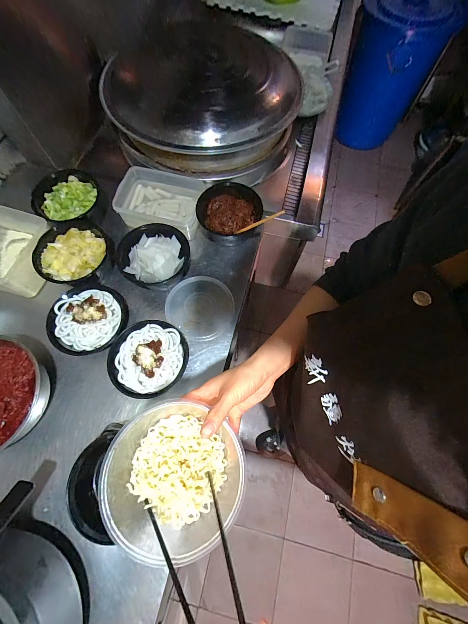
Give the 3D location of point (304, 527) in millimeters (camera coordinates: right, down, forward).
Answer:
(328, 1000, 1209)

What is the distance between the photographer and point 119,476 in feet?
1.15

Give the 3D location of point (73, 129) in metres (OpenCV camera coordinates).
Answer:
(-0.522, -0.594, 0.847)

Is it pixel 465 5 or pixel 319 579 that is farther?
pixel 465 5

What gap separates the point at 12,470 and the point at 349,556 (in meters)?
1.37

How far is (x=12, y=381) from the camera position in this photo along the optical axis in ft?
1.86

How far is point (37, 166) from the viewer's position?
0.85 meters

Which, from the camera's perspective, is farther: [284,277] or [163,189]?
[284,277]

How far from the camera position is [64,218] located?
670 millimetres

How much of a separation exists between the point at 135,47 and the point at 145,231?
538 millimetres

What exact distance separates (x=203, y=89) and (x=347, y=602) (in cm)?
197.4

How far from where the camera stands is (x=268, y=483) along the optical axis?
4.179 ft

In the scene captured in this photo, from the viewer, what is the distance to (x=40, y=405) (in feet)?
1.87

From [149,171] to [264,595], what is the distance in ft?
5.43

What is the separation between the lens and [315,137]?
1.06m

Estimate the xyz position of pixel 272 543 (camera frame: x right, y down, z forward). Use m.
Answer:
(0.174, 1.047, 1.178)

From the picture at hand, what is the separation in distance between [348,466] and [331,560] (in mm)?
1330

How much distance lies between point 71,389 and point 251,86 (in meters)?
0.97

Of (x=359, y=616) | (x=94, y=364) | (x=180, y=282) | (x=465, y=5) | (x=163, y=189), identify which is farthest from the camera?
(x=465, y=5)

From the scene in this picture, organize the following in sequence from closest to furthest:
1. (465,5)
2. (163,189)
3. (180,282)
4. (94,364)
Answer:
(94,364)
(180,282)
(163,189)
(465,5)

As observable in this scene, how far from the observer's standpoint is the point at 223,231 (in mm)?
690

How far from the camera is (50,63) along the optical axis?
705mm

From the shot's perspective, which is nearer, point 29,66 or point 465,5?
point 29,66
